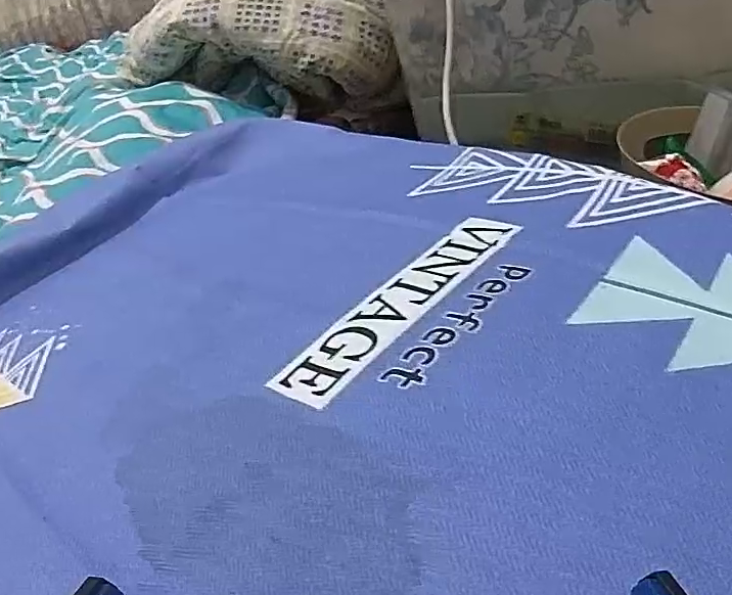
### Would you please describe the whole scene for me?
A blue-purple cloth with white and pale green geometric shapes and printed lettering fills most of the view, and it has a darker patch near the front. Behind it are a teal fabric with white wavy lines, a bunched-up cream patterned fabric, and a round container holding some items. Two dark tips, probably the gripper's, show at the bottom edge.

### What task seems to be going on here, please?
Possibly handling or spreading a cloth

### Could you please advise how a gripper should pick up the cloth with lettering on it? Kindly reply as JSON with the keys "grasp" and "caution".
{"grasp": "Pinch a raised fold or a free edge of the fabric and lift slowly.", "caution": "The fabric is soft and may bunch up or drag, so avoid pulling sharply."}

### How far away from the viewer does the blue printed cloth at pixel [296, 546] sit?
Around 20.4 centimeters

### How far do you reckon the spot at pixel [551, 94] is from the blue printed cloth at pixel [296, 546]?
Around 57.9 centimeters

### Is the distance from the camera to the spot at pixel [392, 221] smaller than the distance from the camera to the spot at pixel [198, 124]? Yes or no?
Yes

